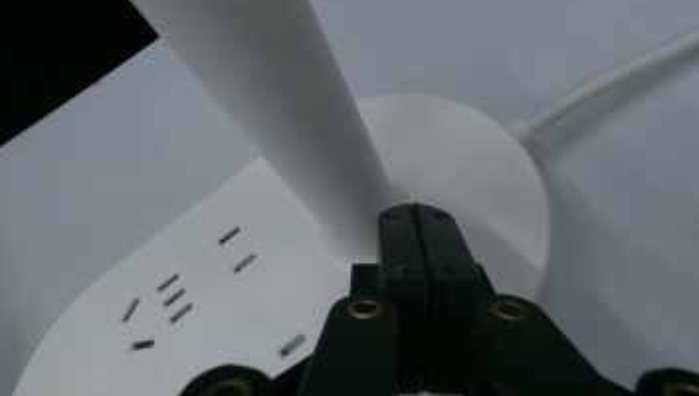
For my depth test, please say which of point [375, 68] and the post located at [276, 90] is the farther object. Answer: I'd go with point [375, 68].
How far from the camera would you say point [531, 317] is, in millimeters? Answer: 64 millimeters or so.
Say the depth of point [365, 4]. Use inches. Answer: The camera is 9.3 inches from point [365, 4].
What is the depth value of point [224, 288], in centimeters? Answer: Approximately 13.3 centimeters.
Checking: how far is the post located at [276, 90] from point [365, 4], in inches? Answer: Straight line: 7.5 inches.
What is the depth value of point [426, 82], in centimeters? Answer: I'd estimate 19.4 centimeters.
